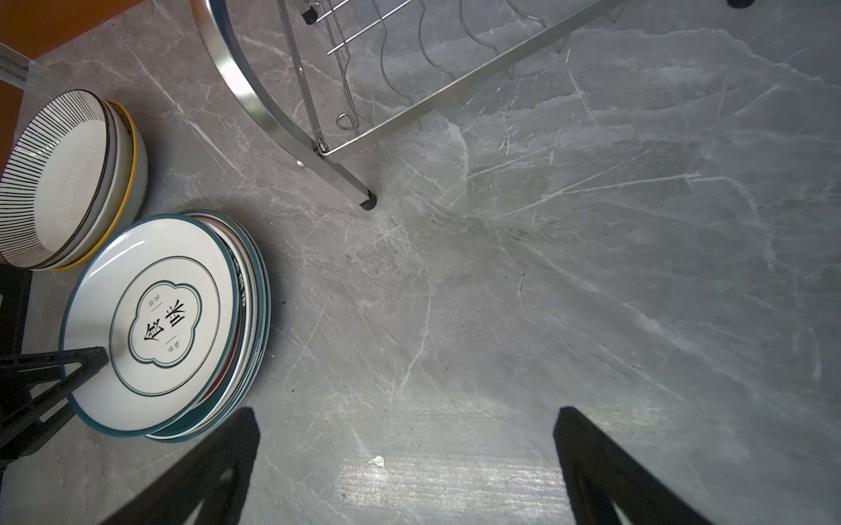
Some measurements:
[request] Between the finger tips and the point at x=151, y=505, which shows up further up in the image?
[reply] the finger tips
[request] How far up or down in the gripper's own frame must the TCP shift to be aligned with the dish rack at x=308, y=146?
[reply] 6.3 cm up
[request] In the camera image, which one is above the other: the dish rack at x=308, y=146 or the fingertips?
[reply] the dish rack at x=308, y=146
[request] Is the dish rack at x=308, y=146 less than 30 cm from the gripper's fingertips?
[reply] yes
